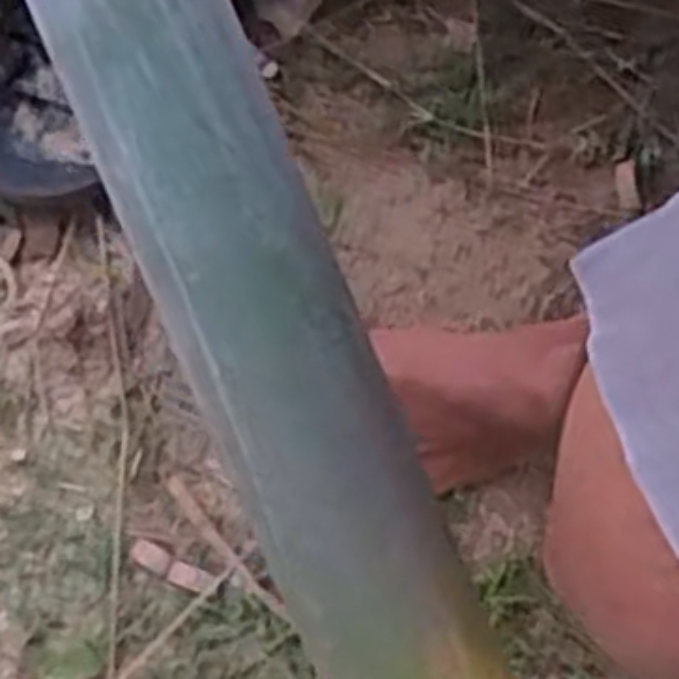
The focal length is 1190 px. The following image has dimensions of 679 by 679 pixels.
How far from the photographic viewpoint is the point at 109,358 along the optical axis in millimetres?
726

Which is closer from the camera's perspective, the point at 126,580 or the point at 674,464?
the point at 674,464

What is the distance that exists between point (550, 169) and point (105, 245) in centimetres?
27.1

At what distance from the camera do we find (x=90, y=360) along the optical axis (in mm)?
728

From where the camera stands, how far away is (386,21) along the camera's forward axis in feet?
2.375

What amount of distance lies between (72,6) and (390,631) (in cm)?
20.7

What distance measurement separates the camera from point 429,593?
1.205 ft

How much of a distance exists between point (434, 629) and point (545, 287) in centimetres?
36.9

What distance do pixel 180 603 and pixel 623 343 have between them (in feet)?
1.785

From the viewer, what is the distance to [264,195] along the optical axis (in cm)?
35.6

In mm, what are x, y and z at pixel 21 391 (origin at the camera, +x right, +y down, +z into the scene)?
(-189, 31, 731)

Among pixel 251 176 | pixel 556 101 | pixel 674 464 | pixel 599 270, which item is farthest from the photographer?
pixel 556 101

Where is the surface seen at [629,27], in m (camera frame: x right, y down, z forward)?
(0.175, -0.188, 0.704)

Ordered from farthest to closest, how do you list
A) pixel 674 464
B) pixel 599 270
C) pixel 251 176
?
1. pixel 251 176
2. pixel 599 270
3. pixel 674 464

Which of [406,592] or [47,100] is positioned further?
[47,100]

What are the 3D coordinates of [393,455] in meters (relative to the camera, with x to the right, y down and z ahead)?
(0.017, 0.036, 0.368)

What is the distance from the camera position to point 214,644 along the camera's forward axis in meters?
0.707

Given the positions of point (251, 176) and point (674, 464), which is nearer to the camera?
point (674, 464)

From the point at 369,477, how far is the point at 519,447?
32.3 centimetres

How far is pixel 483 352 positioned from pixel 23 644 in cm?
32.5

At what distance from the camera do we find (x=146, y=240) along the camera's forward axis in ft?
1.174

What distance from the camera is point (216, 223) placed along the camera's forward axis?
0.354 m

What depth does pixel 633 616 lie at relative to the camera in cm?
23.2
